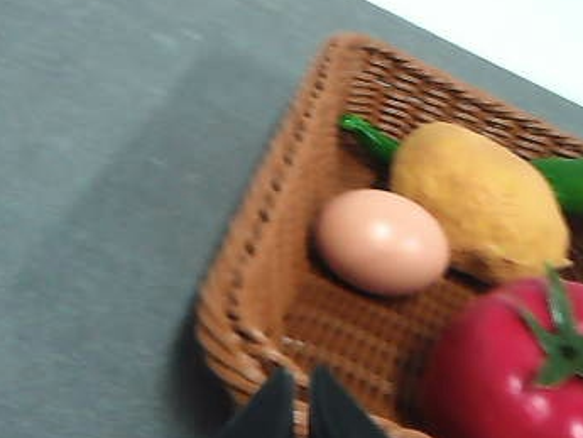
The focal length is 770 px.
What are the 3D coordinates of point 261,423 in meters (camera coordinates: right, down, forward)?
(-0.004, 0.027, 0.103)

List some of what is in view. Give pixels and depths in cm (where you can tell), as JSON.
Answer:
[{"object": "brown wicker basket", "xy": [272, 323]}, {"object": "beige egg", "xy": [381, 240], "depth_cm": 31.1}, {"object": "orange-yellow fruit", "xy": [479, 200], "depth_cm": 34.4}, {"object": "glossy red tomato", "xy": [551, 386], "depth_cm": 23.3}]

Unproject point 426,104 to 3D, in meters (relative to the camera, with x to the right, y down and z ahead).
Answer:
(0.078, -0.067, 0.443)

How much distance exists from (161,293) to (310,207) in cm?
7.6

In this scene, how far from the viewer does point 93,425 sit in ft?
0.79

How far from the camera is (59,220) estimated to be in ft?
1.01

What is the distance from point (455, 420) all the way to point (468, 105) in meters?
0.24

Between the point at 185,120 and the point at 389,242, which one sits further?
the point at 185,120

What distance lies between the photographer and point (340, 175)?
15.64 inches

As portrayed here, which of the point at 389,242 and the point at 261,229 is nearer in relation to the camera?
the point at 261,229

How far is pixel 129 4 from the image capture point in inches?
19.28

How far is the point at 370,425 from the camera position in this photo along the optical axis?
0.334ft

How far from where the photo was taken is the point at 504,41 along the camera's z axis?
0.71 metres

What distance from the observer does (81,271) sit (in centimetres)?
29.0

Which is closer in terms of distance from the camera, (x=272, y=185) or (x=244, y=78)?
(x=272, y=185)

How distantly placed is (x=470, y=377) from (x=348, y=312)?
3.40 inches

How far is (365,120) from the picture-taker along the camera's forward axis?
442 mm

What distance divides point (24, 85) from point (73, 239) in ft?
0.35
